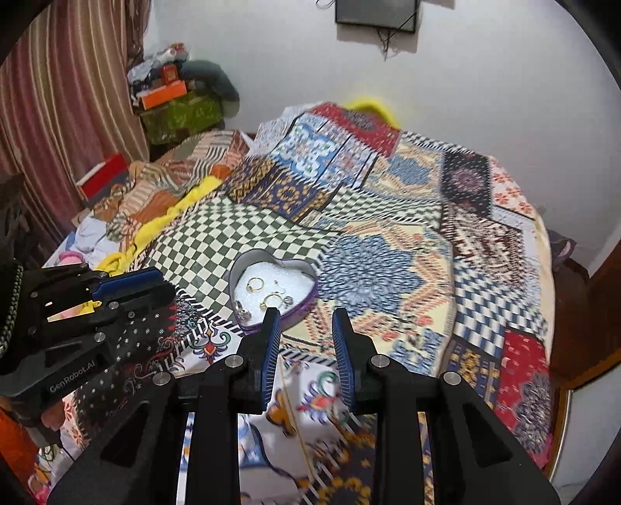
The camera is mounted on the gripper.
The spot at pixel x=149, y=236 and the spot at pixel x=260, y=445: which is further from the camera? the spot at pixel x=149, y=236
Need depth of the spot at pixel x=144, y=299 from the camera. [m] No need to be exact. 0.13 m
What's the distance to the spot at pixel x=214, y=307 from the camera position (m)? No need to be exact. 0.28 m
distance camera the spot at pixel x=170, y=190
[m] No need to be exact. 0.75 m
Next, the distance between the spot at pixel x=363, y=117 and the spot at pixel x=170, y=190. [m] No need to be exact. 0.70 m
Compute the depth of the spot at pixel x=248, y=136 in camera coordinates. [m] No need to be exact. 0.87 m
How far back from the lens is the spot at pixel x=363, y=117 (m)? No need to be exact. 0.62 m
